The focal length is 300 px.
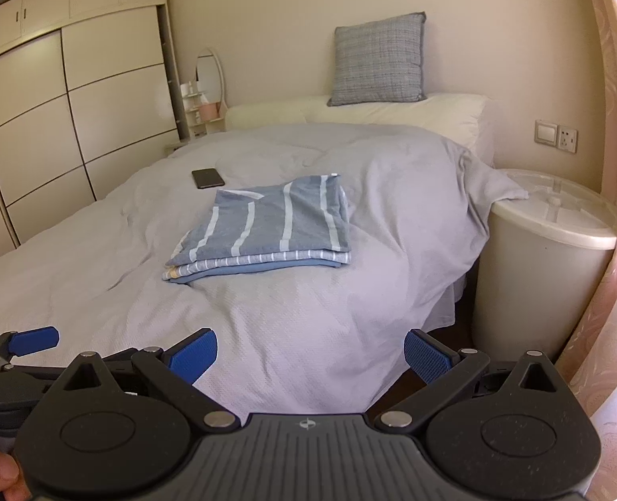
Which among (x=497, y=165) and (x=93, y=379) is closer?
(x=93, y=379)

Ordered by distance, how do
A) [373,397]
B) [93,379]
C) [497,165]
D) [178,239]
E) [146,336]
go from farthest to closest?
[497,165] > [178,239] > [373,397] > [146,336] > [93,379]

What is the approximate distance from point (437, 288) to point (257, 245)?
388 mm

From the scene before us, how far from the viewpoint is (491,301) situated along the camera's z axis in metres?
0.73

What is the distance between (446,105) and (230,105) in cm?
140.0

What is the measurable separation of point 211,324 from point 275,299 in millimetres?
92

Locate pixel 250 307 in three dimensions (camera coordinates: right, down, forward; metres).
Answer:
(-0.075, 0.074, 0.380)

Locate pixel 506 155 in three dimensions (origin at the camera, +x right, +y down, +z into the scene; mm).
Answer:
(721, -359, 885)

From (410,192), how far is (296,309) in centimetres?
37.5

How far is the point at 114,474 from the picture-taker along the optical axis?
33 millimetres

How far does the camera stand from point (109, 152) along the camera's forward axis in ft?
5.74

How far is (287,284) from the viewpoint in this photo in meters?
0.41

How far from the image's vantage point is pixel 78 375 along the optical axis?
2.56 inches

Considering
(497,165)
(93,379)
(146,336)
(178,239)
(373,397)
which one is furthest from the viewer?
(497,165)

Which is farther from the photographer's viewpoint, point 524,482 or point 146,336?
point 146,336

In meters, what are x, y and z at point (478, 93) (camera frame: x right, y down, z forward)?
(0.606, -0.578, 0.844)

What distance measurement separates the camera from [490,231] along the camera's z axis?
640 millimetres

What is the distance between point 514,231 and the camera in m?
0.56

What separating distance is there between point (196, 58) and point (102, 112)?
0.78 metres

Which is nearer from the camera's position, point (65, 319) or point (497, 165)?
point (65, 319)

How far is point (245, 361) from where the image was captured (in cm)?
33.1

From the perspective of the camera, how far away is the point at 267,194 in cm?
61.1

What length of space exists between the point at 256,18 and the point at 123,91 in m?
1.15
